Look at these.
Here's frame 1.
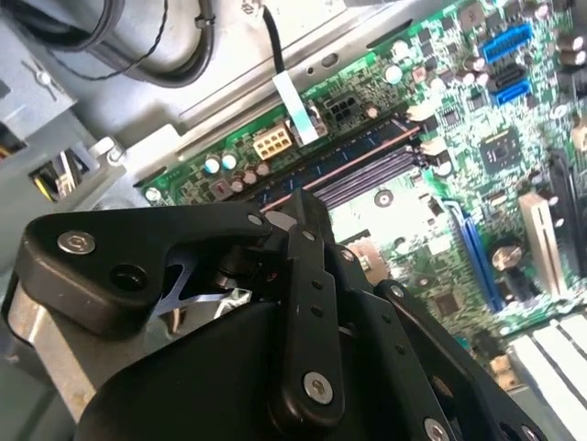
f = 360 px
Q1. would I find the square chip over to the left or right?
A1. right

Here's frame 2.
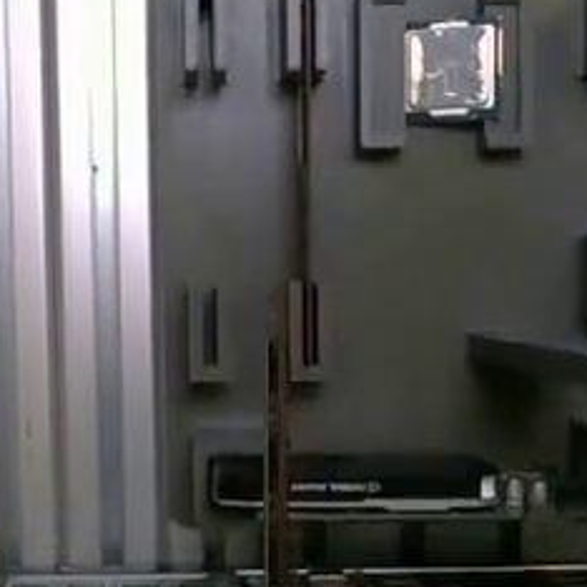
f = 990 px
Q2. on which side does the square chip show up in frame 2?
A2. right

